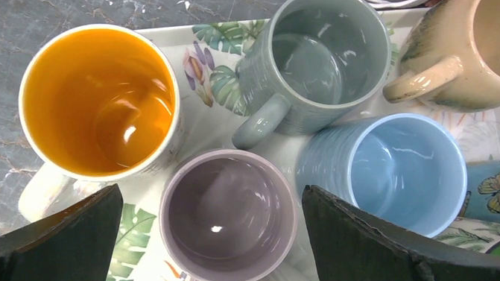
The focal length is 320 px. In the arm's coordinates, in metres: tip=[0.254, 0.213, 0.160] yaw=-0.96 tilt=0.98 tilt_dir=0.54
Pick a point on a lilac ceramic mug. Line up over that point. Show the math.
Lilac ceramic mug: pixel (228, 217)
Spot straight below the gripper: (197, 188)
Error right in the image ≈ 0.028 m
Error up in the image ≈ -0.027 m
Image right, in the arm's axes = (cos(yaw), sin(yaw)) = (cos(-0.96), sin(-0.96)) = (0.574, -0.819)
Image up, in the arm's axes = (-sin(yaw), cos(yaw)) = (0.819, 0.574)
Move = error right × image right + error up × image up = 0.028 × (0.574, -0.819) + (-0.027) × (0.819, 0.574) = (-0.006, -0.038) m
Target = tip + move = (0.254, 0.213) + (-0.006, -0.038) = (0.248, 0.175) m
Distance to move = √((-0.006)² + (-0.038)²) = 0.038 m
Lined up to begin with (within 0.02 m)? 0.038 ≥ 0.02, so no
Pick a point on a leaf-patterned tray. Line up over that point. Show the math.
Leaf-patterned tray: pixel (203, 49)
Spot straight below the gripper: (197, 188)
Error right in the image ≈ 0.005 m
Error up in the image ≈ 0.132 m
Image right, in the arm's axes = (cos(yaw), sin(yaw)) = (cos(-0.96), sin(-0.96)) = (0.574, -0.819)
Image up, in the arm's axes = (-sin(yaw), cos(yaw)) = (0.819, 0.574)
Move = error right × image right + error up × image up = 0.005 × (0.574, -0.819) + 0.132 × (0.819, 0.574) = (0.111, 0.072) m
Target = tip + move = (0.254, 0.213) + (0.111, 0.072) = (0.365, 0.285) m
Distance to move = √(0.111² + 0.072²) = 0.132 m
Lined up to begin with (within 0.02 m)? 0.132 ≥ 0.02, so no
